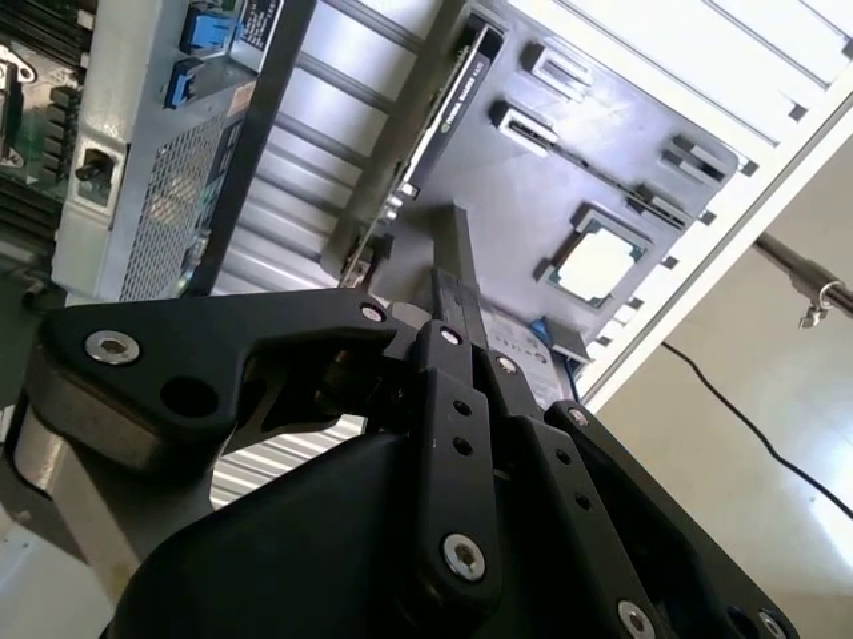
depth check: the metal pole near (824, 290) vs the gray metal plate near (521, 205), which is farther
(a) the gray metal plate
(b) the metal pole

(b) the metal pole

